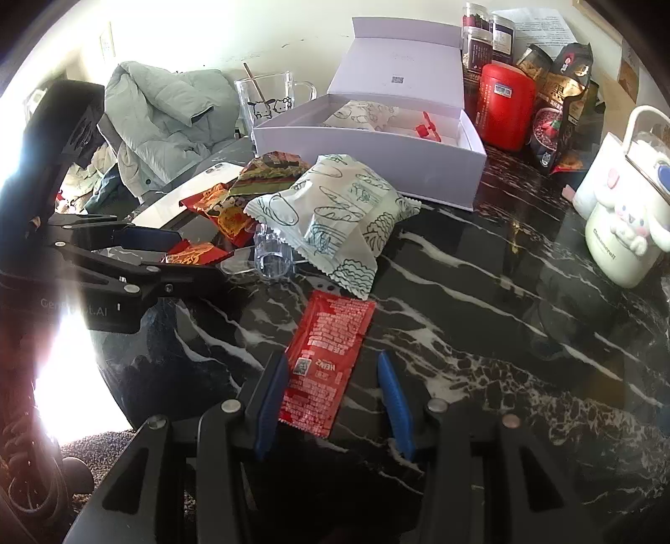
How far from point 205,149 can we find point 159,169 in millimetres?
217

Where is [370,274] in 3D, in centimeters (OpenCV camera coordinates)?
(2.2, -0.9, 15.1)

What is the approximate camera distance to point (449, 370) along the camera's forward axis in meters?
0.122

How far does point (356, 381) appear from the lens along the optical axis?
0.405ft

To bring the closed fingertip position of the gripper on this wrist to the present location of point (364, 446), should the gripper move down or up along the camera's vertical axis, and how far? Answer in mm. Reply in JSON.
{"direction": "down", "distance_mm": 36}

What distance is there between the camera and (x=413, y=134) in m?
0.325

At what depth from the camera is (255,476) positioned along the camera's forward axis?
95 mm

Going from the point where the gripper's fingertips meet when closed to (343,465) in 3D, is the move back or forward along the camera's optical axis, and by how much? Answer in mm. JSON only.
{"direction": "back", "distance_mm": 31}

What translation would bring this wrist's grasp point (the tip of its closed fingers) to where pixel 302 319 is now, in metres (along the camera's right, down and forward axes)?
(-0.018, -0.019, 0.017)

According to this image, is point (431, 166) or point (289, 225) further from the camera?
point (431, 166)

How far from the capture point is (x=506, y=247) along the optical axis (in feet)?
0.581

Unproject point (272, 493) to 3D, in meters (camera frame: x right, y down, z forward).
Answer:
(-0.028, 0.095, 0.090)

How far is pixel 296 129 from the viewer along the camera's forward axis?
20.2 centimetres

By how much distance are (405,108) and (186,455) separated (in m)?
0.454

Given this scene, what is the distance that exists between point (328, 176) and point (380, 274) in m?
0.071

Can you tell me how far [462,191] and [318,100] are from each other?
10.62 inches

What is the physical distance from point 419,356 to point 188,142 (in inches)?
34.48

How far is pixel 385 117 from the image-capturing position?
1.024 feet

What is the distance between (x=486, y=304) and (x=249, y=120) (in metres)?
0.357

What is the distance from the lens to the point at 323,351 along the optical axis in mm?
133

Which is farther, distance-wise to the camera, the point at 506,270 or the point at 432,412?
the point at 506,270

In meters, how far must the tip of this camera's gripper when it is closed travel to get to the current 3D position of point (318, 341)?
0.014

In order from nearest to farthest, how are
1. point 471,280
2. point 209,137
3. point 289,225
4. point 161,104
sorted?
point 289,225 < point 471,280 < point 161,104 < point 209,137

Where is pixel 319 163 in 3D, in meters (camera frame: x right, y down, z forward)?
(-0.009, -0.085, 0.159)

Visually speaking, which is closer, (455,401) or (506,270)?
(455,401)

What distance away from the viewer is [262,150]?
23.1 cm

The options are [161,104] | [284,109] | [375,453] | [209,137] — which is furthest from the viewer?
[209,137]
